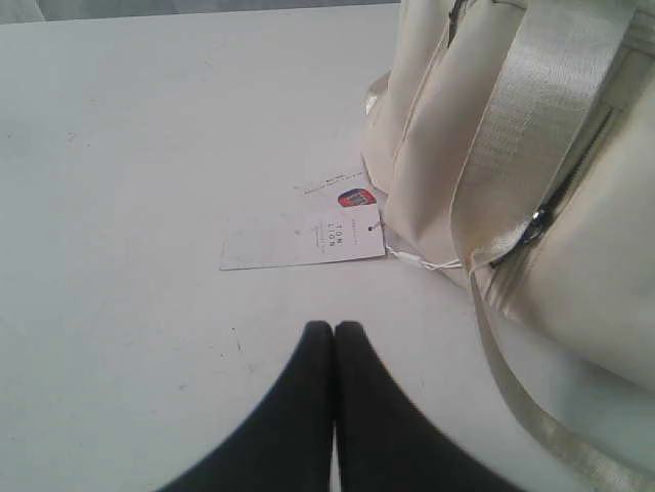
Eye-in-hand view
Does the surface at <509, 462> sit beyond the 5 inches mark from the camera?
yes
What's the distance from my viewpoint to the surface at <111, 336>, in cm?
about 29.1 centimetres
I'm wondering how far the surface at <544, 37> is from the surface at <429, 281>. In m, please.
about 0.158 metres
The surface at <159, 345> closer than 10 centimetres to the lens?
no
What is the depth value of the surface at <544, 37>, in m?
about 0.196 metres
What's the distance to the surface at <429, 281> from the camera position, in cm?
about 31.1 centimetres
